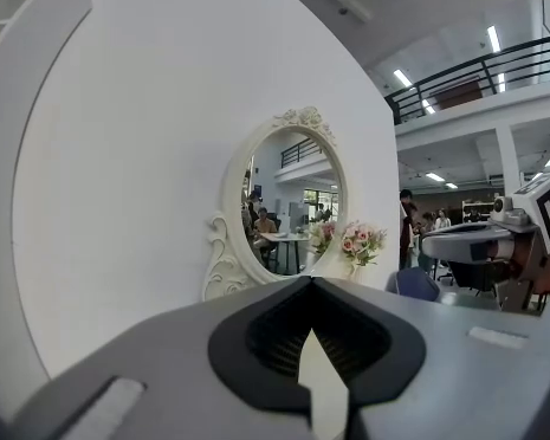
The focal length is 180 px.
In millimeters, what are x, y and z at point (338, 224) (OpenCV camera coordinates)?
(271, 22, 731)

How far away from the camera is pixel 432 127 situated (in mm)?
1830

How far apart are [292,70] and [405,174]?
15.107 ft

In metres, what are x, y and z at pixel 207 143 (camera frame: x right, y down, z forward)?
(-0.207, -0.221, 0.498)

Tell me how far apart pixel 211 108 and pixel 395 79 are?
5551mm

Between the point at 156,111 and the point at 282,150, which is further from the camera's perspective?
the point at 282,150

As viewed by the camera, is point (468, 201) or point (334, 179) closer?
point (334, 179)

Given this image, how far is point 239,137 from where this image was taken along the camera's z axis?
53.3cm

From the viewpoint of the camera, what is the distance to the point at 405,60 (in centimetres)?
250.3

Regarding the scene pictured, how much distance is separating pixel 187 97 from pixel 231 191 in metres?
0.32

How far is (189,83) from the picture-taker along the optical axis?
1.477 ft

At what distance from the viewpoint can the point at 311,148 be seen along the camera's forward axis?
665 mm

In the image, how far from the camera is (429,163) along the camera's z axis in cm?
316.9

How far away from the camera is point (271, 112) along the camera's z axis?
57.1cm

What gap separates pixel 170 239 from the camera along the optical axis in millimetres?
483

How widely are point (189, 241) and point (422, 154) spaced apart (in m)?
3.98

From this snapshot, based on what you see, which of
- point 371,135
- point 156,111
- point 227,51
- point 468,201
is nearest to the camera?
point 156,111

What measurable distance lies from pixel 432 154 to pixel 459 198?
2921 mm

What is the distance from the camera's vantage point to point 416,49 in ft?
6.70

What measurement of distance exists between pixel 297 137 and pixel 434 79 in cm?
350.5

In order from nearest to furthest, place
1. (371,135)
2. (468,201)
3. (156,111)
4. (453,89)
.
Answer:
(156,111)
(371,135)
(453,89)
(468,201)

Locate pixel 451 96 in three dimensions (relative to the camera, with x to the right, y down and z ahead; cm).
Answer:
(274.6, -192.1, 155.2)
